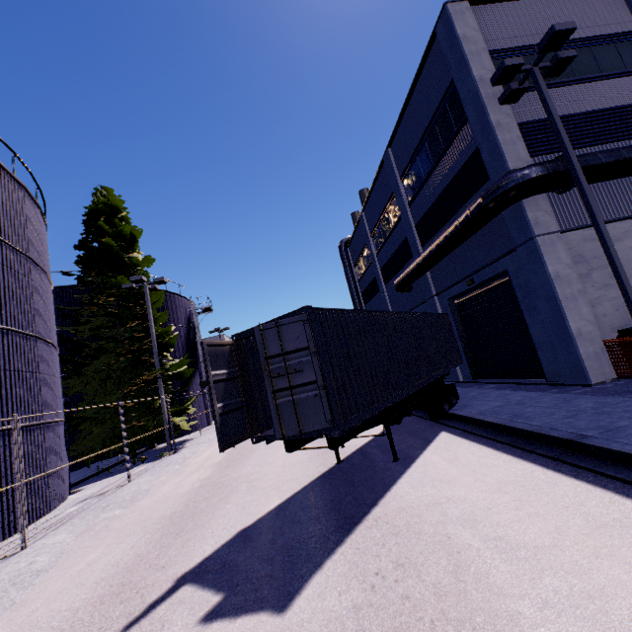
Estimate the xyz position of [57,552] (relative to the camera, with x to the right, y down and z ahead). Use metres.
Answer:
(-5.74, 5.25, 7.02)

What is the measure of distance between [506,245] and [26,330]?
17863 mm

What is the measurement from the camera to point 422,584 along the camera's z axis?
3.52 metres

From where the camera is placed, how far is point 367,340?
7.67m

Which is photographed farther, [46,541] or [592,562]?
[46,541]

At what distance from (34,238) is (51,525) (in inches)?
417

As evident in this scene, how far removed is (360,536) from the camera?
4770 mm

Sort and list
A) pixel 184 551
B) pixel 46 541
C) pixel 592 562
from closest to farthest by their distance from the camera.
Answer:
pixel 592 562 < pixel 184 551 < pixel 46 541

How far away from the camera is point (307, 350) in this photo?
233 inches

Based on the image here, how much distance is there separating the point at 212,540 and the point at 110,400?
14849mm

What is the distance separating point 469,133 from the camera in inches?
510

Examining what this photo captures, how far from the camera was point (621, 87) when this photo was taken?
40.8 feet

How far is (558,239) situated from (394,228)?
12.4 metres

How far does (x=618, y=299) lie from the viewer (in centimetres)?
1066

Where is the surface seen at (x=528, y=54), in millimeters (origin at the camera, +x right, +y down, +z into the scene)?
(8455, -10377, 12555)

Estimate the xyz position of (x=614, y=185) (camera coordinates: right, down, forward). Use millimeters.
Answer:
(10901, -4775, 11531)

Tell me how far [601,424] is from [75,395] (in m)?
26.0

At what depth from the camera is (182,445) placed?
63.8 ft

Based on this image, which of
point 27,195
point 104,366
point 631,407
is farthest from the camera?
point 104,366

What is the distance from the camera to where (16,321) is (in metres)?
10.6

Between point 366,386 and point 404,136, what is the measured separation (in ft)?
55.0

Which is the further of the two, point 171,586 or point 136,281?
point 136,281

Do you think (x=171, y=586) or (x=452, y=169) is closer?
(x=171, y=586)
